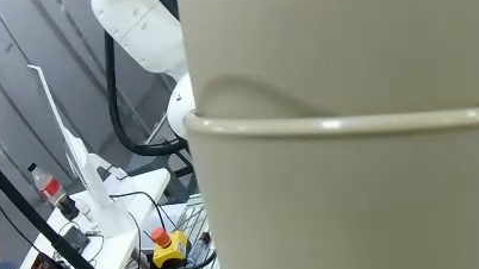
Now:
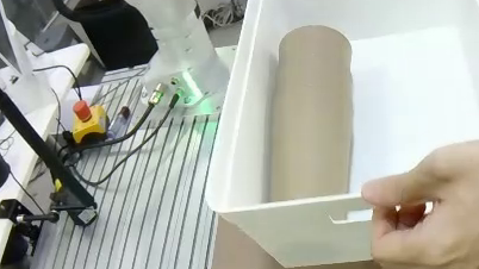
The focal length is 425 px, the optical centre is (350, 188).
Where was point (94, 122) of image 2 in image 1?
[174, 248]
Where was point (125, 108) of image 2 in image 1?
[205, 234]
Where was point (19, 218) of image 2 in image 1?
out of view
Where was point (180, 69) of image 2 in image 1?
hidden
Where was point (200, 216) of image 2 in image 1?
out of view
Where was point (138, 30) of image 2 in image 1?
hidden
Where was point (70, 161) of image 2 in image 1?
out of view
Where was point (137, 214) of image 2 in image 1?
out of view
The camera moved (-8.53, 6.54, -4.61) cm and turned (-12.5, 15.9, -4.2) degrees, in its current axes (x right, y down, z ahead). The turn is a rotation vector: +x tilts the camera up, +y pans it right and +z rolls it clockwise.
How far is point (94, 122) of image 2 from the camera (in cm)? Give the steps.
In image 1: (174, 248)
Lens distortion: too large to triangulate
Estimated depth ≈ 87.8 cm
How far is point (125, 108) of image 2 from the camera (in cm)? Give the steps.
In image 1: (205, 234)
Lens distortion: too large to triangulate
Estimated depth ≈ 94.0 cm
